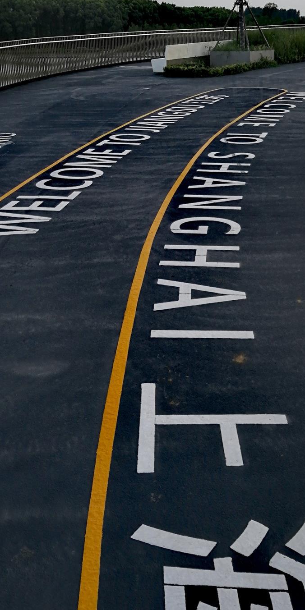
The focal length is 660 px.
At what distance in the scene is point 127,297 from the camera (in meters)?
8.35

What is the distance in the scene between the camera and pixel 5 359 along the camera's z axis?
7119mm

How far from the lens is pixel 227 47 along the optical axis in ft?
121

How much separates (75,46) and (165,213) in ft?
89.5

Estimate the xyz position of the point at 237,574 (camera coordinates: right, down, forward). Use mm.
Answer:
(557, 1772, 4365)

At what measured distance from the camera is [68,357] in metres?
7.06

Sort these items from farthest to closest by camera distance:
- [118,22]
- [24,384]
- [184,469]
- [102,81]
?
[118,22], [102,81], [24,384], [184,469]

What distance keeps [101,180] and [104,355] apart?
7393 mm

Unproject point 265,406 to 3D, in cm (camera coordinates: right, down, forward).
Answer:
(105, 94, 609)

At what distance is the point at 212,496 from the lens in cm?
502

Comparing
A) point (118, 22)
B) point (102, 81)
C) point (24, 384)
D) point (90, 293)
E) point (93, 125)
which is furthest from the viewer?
point (118, 22)

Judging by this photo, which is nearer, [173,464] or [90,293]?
[173,464]

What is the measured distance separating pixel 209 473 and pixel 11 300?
4.19 m

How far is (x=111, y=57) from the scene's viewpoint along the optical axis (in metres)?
38.4

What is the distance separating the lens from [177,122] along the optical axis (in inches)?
777

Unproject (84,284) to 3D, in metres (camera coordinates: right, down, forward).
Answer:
(-0.91, -0.28, 8.83)

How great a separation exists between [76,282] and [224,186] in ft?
17.0

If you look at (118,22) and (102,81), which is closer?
(102,81)

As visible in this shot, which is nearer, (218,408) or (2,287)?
(218,408)

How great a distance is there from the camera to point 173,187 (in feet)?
42.6

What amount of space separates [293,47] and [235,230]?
32.7m

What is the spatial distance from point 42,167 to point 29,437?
1021 cm

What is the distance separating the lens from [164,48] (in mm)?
40894
